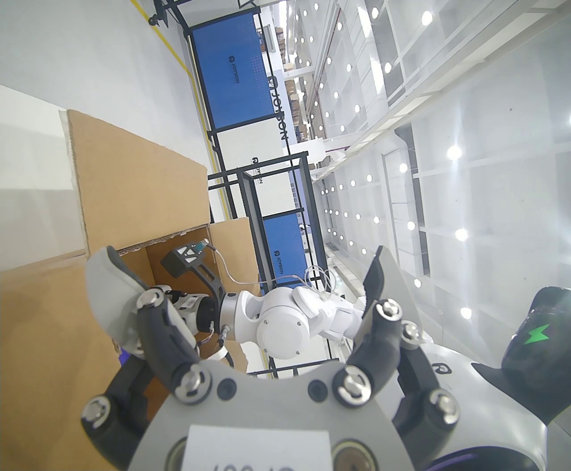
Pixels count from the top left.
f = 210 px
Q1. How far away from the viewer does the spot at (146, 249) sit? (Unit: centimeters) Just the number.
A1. 47.1

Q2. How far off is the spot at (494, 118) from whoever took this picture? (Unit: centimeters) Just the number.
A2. 277.5

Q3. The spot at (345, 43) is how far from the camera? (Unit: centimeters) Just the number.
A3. 444.2

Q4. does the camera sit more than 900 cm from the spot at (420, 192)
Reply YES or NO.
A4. NO

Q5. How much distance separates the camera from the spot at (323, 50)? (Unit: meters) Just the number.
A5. 4.881

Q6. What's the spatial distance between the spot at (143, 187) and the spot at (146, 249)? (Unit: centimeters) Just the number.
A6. 28.8

